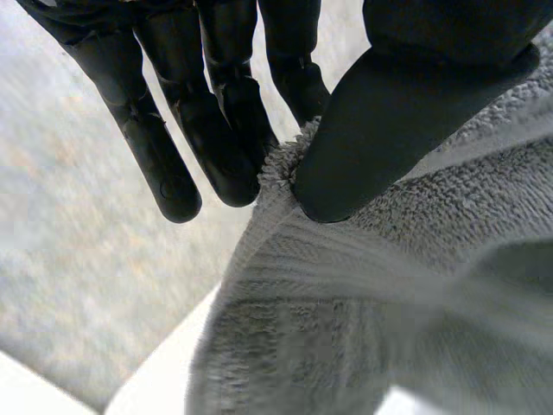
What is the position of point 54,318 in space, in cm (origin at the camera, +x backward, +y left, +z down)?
(-63.8, 42.4, 20.6)

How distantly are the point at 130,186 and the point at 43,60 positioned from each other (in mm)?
263

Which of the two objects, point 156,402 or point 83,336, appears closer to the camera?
point 156,402

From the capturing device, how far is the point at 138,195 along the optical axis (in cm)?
68.0

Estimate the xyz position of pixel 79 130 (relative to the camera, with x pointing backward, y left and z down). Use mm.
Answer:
(-632, 371, -149)

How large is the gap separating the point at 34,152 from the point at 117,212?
175 millimetres

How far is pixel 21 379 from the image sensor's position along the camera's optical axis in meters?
0.583

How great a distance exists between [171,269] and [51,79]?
0.420m

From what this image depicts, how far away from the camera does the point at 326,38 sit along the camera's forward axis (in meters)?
0.815

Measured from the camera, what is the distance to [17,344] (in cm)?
61.9

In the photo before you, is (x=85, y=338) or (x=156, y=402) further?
(x=85, y=338)

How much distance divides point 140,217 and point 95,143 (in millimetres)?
164

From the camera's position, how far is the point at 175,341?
0.684 metres

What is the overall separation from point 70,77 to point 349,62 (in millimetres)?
619

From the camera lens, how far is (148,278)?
0.698 m

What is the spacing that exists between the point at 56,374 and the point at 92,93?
21.34 inches

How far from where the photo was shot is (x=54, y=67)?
0.609 m

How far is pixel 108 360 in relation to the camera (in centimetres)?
68.0

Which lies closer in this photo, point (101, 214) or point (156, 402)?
point (156, 402)

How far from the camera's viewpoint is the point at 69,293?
2.117 ft

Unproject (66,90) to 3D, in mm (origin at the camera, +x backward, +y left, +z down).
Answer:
(-619, 388, -221)
